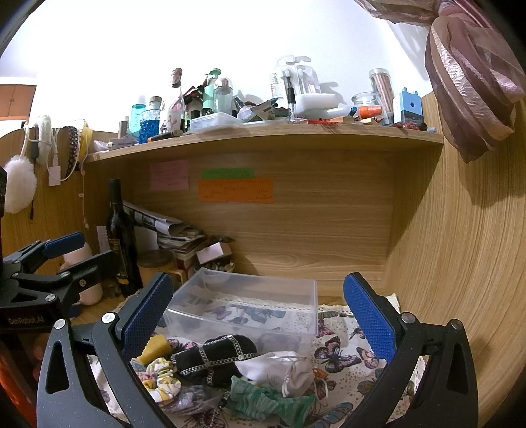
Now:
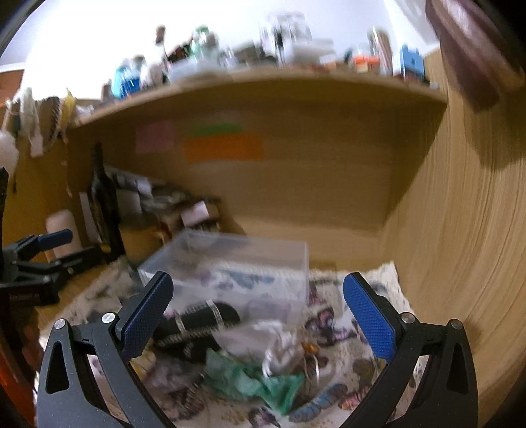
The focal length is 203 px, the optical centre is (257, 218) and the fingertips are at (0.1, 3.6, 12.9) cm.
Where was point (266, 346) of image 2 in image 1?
[283, 371]
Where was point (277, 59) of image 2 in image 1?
[289, 112]
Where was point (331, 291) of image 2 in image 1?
[338, 323]
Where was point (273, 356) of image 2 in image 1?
[289, 379]
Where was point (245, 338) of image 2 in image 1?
[264, 366]
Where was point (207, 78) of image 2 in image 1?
[225, 130]
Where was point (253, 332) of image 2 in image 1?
[271, 360]
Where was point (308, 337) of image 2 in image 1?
[317, 364]
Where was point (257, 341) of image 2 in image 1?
[275, 368]
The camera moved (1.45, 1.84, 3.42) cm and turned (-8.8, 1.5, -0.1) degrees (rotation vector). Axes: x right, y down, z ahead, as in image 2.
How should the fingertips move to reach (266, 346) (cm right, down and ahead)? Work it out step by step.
In image 1: (283, 371)
Lens distortion: too large to triangulate
Depth by eye ≈ 17.2 cm
Right of the camera ≈ 0.9 cm
Down from the camera ≈ 12.7 cm
Offset = (right, down, depth) − fingertips = (0.9, 12.7, 17.2) − (0.1, 3.6, 12.9) = (0.8, 9.1, 4.3) cm
Would closing now pinch that exact spot? no
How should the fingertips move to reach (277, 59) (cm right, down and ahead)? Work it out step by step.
In image 1: (289, 112)
Lens distortion: too large to triangulate
Depth by eye ≈ 20.5 cm
Right of the camera ≈ 2.6 cm
Down from the camera ≈ -20.7 cm
Offset = (right, down, depth) − fingertips = (2.6, -20.7, 20.5) − (0.1, 3.6, 12.9) = (2.5, -24.3, 7.6) cm
Would closing now pinch that exact spot? no
